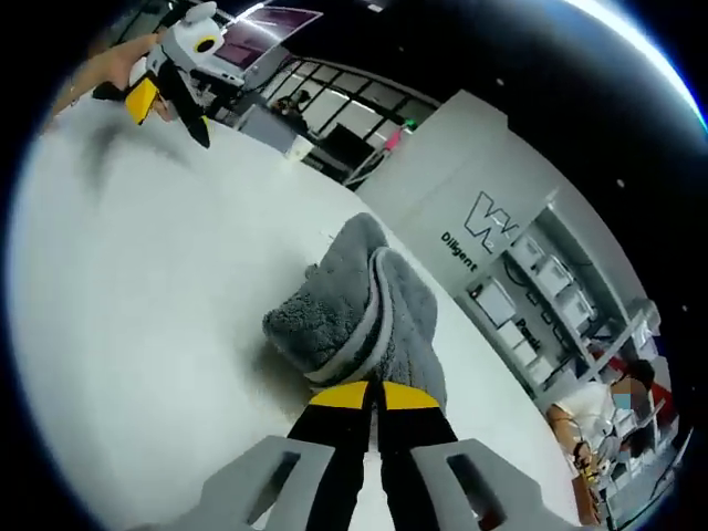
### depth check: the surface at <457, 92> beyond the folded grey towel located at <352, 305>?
yes

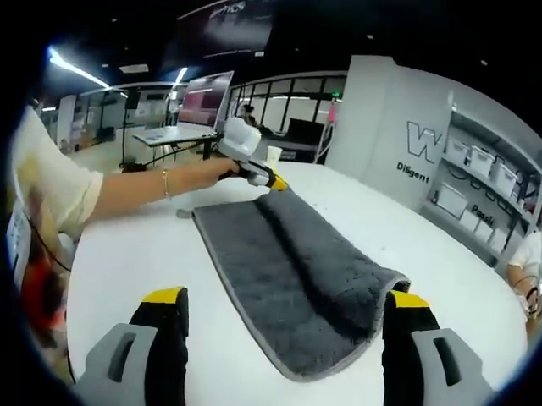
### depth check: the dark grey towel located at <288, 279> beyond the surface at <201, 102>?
no

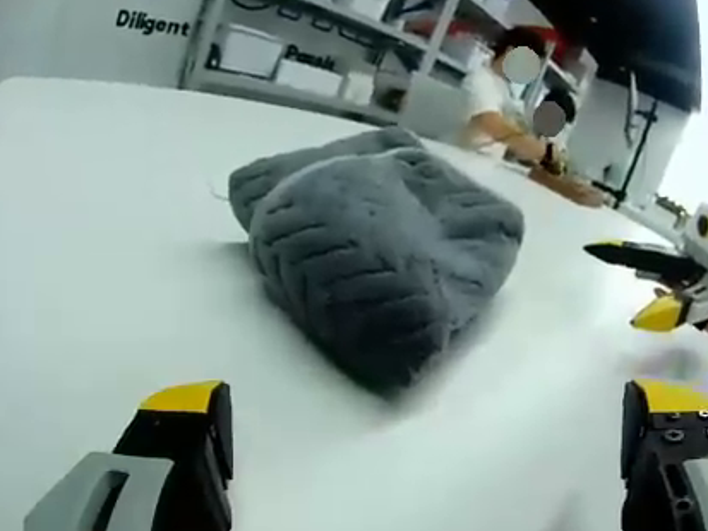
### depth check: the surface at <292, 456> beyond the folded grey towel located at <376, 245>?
no

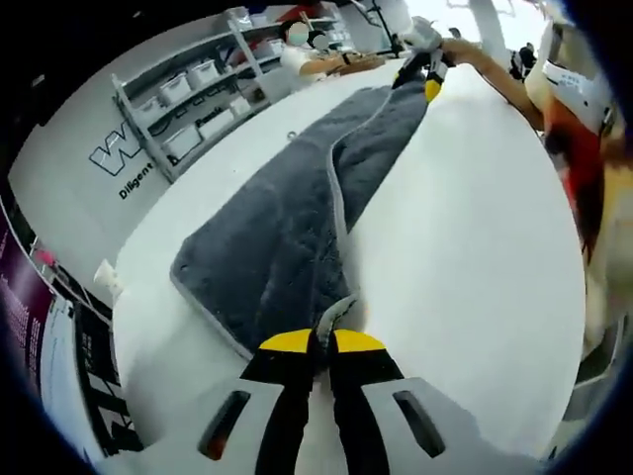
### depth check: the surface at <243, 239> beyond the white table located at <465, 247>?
yes

